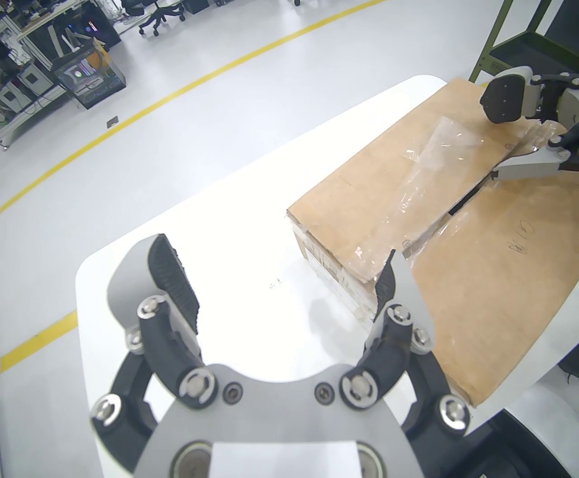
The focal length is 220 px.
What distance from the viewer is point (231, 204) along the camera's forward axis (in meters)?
0.466

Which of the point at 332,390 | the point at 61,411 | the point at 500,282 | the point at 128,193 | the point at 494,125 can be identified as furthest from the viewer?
the point at 128,193

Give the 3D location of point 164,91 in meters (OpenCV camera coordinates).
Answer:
(-1.044, -1.333, 1.840)

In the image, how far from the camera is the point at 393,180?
0.775 feet

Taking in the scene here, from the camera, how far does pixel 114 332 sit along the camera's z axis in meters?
0.404

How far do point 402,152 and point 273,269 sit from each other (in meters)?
0.264

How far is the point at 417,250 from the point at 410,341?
154mm

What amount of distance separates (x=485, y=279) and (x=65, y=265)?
189.3 cm

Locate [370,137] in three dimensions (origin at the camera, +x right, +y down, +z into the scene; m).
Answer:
(0.192, -0.225, 0.460)

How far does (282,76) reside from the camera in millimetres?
1626

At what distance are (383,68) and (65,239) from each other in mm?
2499

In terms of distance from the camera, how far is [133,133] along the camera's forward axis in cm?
166.5

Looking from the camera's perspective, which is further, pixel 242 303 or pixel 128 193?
pixel 128 193

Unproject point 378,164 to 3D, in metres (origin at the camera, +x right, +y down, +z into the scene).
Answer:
(0.113, -0.090, 0.247)

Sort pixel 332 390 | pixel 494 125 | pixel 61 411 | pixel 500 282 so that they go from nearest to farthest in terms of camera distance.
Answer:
pixel 332 390 < pixel 500 282 < pixel 494 125 < pixel 61 411

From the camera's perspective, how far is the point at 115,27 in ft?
8.961

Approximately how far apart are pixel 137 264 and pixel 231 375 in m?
0.059

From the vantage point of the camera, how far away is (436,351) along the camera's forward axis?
16.6 cm

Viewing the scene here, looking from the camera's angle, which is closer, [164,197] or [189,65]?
[164,197]

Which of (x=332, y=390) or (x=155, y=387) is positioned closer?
(x=332, y=390)

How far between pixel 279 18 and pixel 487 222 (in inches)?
113.77

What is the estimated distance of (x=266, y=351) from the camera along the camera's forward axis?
34.4 centimetres

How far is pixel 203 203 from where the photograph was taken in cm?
48.1
